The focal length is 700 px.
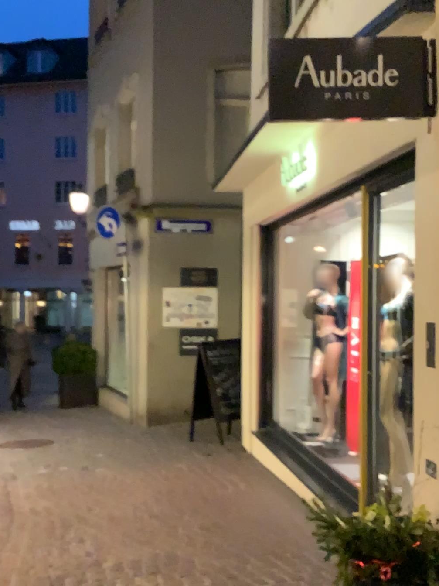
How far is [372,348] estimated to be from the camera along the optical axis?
14.9ft

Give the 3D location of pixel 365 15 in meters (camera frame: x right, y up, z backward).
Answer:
(0.84, 1.59, -4.03)

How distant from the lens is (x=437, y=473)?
2948mm

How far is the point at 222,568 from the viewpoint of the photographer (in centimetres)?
392

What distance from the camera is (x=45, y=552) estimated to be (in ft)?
13.9

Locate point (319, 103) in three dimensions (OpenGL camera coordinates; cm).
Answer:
(46, 87, -321)

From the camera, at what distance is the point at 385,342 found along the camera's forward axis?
175 inches

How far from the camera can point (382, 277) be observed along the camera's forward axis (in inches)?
180

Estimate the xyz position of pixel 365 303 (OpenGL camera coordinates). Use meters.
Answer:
(0.97, -0.07, -4.65)

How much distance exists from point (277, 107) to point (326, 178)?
1735mm

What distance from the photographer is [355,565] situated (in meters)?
2.85

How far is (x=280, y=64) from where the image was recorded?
327cm

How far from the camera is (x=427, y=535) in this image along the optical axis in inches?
109
